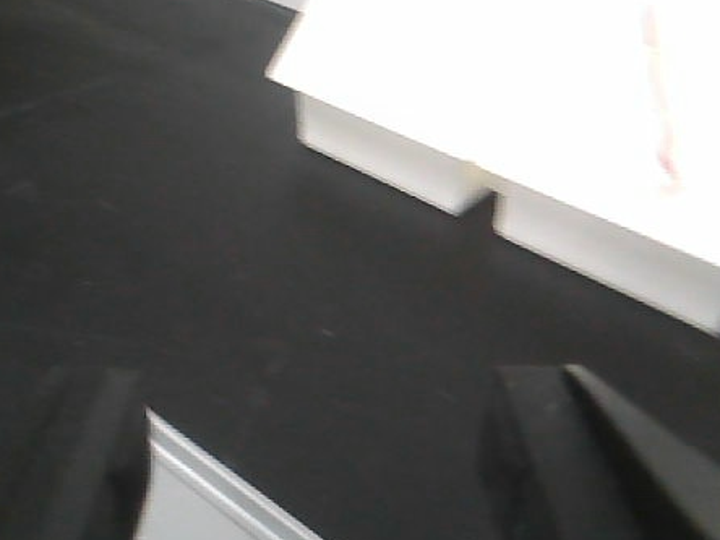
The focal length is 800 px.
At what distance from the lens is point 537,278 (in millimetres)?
483

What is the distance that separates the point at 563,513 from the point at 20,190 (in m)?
0.490

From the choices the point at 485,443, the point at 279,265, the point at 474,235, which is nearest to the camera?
the point at 485,443

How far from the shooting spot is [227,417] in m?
0.372

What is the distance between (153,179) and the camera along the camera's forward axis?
0.534m

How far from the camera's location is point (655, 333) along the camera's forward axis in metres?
0.450

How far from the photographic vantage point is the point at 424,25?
53.2 centimetres

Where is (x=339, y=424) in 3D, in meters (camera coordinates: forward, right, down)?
(0.378, -0.009, 0.071)

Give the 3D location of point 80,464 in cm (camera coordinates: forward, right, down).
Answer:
(8.6, -3.0, 2.1)

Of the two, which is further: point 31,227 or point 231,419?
point 31,227

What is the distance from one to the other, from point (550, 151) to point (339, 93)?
0.482 feet

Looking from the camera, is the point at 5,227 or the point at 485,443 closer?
the point at 485,443

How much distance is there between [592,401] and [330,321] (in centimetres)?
33.9

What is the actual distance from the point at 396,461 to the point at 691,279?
18.4 cm

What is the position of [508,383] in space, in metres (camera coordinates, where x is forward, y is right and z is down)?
(0.105, 0.019, 0.014)

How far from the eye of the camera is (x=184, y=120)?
0.610 m

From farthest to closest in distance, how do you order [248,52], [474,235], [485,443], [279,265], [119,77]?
[248,52] → [119,77] → [474,235] → [279,265] → [485,443]

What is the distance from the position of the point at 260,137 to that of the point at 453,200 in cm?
16.9

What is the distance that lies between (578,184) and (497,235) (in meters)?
0.079

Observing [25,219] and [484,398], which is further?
[25,219]

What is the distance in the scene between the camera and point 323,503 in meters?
0.341

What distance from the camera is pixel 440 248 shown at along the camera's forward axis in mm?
500

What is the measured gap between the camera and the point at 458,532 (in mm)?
338
